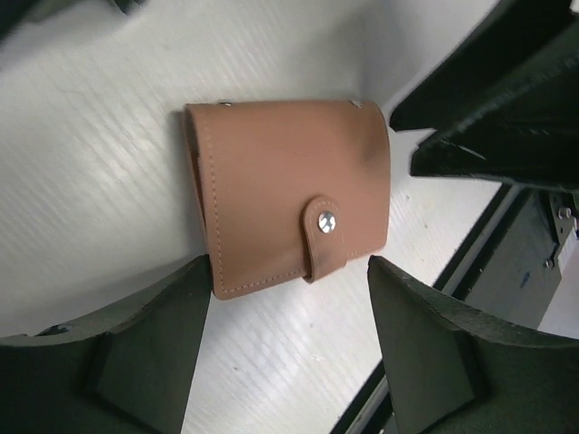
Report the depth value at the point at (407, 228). 0.23 m
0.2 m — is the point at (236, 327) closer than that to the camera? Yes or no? yes
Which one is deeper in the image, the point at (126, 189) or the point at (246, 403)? the point at (246, 403)
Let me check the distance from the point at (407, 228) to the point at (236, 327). 0.13 m
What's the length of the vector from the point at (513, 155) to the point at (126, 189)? 0.15 m
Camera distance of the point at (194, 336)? 0.12 m
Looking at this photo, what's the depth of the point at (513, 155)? 0.14 m
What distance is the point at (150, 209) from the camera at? 0.14 m
